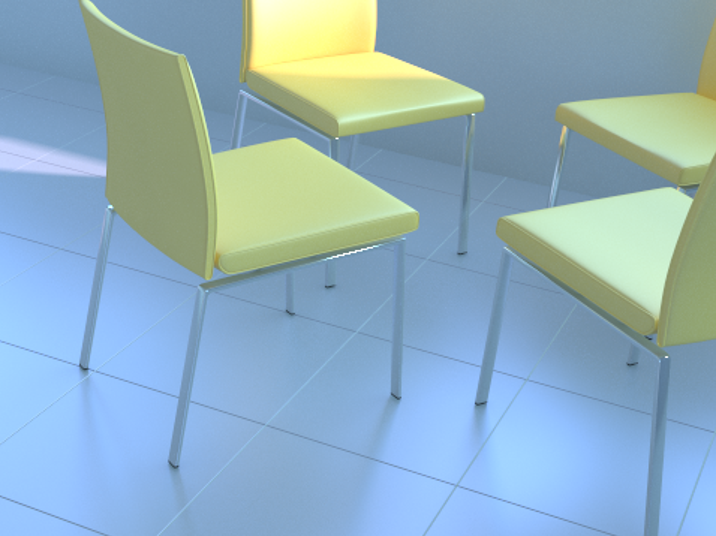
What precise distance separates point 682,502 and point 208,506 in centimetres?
77

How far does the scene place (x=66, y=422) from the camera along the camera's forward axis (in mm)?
2283

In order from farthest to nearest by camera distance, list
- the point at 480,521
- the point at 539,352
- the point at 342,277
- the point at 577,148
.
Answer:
the point at 577,148
the point at 342,277
the point at 539,352
the point at 480,521

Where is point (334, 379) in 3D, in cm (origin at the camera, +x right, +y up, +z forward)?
(-4, -21, 248)

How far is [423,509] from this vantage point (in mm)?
2139

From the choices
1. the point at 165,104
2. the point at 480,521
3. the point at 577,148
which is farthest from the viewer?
the point at 577,148

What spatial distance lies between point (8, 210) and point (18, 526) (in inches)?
46.5

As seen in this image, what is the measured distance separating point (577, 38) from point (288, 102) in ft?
2.77

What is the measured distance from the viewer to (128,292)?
2.73m

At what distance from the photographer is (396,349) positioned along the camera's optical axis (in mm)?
2384

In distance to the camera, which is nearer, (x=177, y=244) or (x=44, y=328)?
(x=177, y=244)

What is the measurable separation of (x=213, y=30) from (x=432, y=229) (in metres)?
0.96

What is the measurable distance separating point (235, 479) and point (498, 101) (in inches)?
60.5

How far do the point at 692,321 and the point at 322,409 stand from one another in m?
0.71

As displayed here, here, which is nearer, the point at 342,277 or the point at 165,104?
the point at 165,104

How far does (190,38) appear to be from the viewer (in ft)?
12.1

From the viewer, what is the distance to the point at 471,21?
10.9ft

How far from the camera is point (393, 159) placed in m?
3.51

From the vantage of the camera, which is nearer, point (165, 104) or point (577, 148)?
point (165, 104)

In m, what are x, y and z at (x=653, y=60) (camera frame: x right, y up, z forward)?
(0.71, 0.50, 3.18)

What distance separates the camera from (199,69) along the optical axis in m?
3.71

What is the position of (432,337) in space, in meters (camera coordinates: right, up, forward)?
(0.15, -0.14, 2.65)

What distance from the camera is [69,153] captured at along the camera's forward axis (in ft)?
11.1
